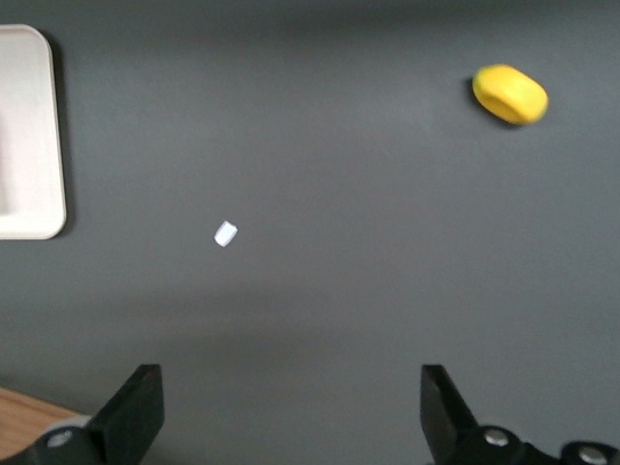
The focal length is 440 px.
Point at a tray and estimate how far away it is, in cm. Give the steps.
Location: (6, 60)
Edge pixels: (5, 25), (5, 238)
Apparent size = 238 - 25 = 213 px
Physical size ≈ 27.8 cm
Depth = focal length · physical size / apparent size = 440 · 27.8 / 213 = 57.4 cm
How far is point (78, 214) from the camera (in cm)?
58.0
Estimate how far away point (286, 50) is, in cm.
54.3
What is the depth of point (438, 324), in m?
0.564
